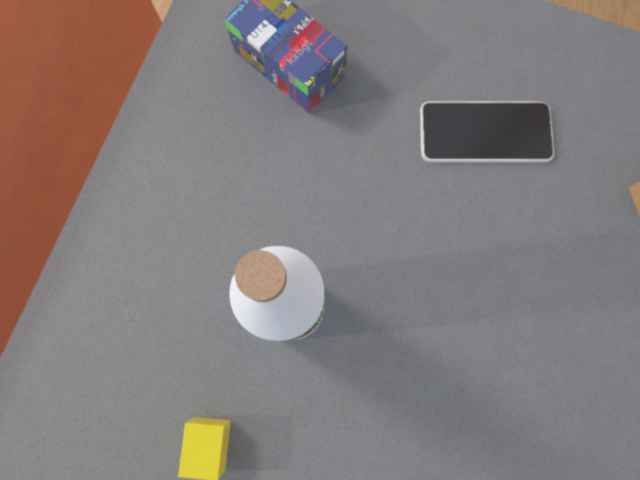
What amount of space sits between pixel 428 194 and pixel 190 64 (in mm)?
341

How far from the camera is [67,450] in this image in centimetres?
57.5

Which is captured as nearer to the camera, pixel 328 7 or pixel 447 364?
pixel 447 364

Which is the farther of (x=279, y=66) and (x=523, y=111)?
(x=523, y=111)

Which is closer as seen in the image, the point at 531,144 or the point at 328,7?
the point at 531,144

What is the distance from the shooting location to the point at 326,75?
60.0 cm

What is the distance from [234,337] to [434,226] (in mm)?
268

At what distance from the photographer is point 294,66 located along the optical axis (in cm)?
58.3

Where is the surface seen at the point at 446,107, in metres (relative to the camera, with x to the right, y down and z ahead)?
(0.155, -0.163, 0.639)

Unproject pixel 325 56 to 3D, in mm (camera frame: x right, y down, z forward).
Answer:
(6, -206, 585)

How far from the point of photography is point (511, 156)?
0.63 meters

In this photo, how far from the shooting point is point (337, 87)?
25.76 inches

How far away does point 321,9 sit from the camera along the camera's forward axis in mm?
675

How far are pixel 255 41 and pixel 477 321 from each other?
0.41 metres

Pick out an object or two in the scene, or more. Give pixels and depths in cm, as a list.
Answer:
- phone (486,132): 63.3 cm
- box (288,49): 58.7 cm

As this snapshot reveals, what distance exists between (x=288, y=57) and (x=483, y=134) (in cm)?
25.1

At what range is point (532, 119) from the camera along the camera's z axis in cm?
63.6

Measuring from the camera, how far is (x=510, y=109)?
0.64 meters
